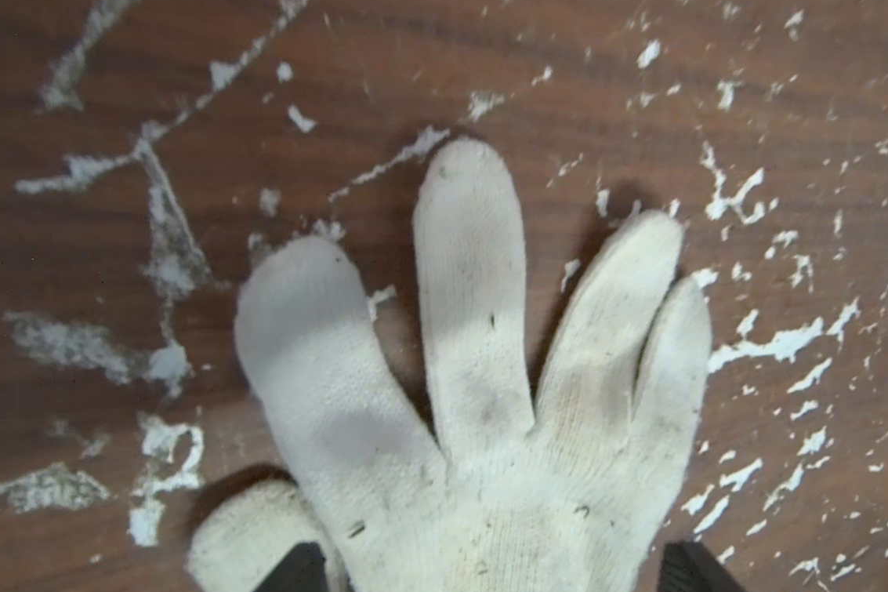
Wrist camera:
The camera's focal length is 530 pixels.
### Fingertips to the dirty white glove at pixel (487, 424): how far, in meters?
0.044 meters

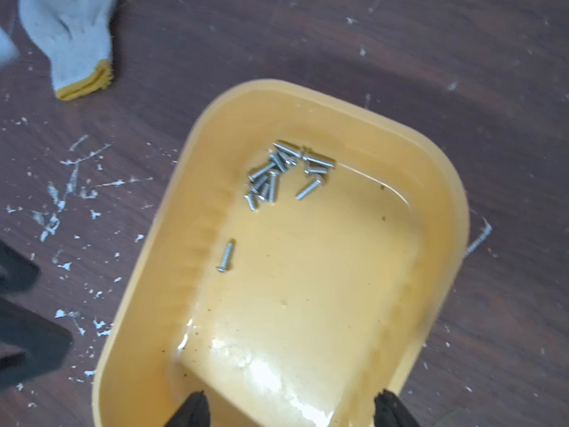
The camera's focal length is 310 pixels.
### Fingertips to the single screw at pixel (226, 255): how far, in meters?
0.163 meters

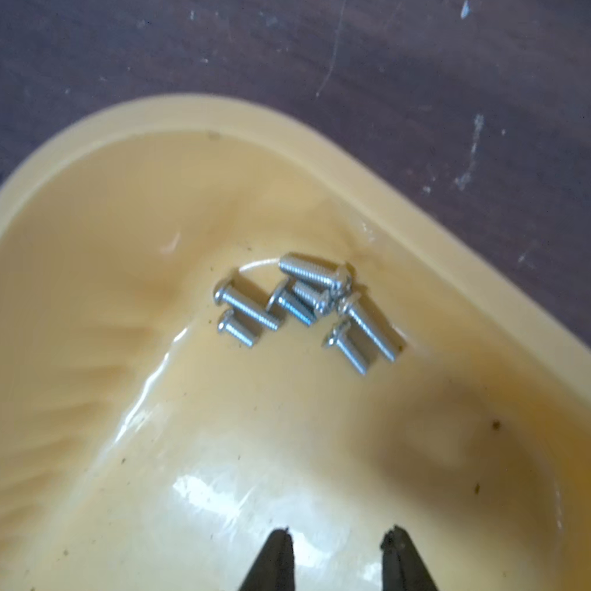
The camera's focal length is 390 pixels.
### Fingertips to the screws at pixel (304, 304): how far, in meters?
0.068 meters

